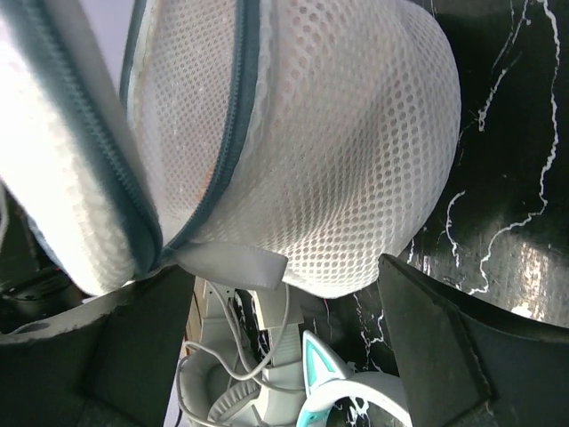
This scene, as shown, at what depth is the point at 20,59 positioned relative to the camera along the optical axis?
62mm

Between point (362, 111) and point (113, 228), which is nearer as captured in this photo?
point (113, 228)

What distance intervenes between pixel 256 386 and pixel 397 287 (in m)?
0.218

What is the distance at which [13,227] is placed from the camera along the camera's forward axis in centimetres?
16.5

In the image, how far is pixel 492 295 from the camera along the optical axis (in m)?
0.171

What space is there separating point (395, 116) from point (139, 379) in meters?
0.122

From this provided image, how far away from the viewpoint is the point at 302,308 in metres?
0.286

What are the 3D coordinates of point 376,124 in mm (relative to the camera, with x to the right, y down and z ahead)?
(33, -35, 130)

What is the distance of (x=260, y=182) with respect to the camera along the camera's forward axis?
11.8cm

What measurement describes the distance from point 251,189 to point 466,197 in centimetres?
11.8

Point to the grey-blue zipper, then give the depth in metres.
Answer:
(229, 124), 0.105 metres

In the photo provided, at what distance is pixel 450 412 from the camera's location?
0.084 meters

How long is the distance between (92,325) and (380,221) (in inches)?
4.40

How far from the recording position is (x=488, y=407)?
0.069 metres

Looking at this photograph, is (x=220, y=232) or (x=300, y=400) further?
(x=300, y=400)

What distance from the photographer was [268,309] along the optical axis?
281mm

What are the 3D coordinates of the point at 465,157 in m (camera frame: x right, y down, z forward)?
(0.089, -0.030, 0.173)

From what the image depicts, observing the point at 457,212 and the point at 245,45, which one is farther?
the point at 457,212
